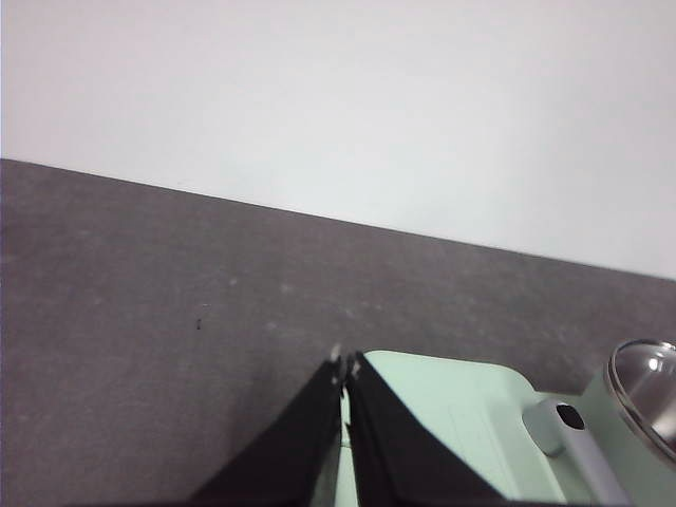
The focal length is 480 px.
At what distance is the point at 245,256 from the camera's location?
619 mm

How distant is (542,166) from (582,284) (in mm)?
215

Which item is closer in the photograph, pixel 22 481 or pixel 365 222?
pixel 22 481

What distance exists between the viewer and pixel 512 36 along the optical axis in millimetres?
641

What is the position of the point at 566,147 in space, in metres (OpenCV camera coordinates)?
(0.339, -0.164, 0.741)

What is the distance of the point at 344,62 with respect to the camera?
2.087 ft

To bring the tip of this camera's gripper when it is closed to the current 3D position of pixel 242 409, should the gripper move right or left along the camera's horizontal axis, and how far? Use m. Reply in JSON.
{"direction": "left", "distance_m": 0.093}

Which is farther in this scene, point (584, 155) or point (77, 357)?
point (584, 155)

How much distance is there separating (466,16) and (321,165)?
0.901 feet

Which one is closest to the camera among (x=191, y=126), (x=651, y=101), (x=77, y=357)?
(x=77, y=357)

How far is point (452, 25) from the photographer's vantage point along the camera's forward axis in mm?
626

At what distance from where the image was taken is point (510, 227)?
818 mm

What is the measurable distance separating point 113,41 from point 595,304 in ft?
2.549

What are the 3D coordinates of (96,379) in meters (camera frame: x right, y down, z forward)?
(-0.213, 0.108, 0.412)

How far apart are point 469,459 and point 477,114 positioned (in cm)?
50.7

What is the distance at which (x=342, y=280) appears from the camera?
2.080 ft

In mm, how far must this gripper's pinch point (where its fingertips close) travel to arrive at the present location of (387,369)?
281

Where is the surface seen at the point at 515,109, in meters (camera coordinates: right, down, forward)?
(0.246, -0.210, 0.698)

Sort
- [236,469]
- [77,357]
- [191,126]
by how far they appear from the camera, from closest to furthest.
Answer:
[236,469] → [77,357] → [191,126]

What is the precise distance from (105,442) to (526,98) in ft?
2.163

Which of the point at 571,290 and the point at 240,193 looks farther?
the point at 571,290

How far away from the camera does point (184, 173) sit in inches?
27.45

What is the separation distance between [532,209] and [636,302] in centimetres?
23.1

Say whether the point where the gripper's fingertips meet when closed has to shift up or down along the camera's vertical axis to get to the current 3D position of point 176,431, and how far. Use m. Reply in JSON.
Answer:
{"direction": "down", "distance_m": 0.115}

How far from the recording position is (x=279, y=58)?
62.5cm

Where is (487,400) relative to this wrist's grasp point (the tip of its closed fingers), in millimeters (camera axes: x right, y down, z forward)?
(115, 91, 271)

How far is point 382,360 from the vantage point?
1.316 feet
